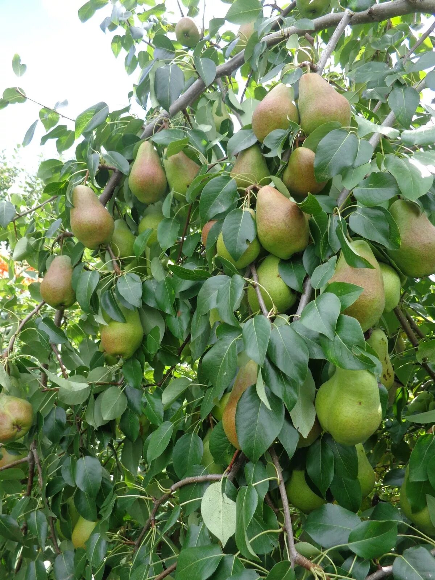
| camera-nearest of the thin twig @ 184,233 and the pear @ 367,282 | The pear |
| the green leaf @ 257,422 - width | 5.0 cm |
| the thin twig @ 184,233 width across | 0.3 cm |
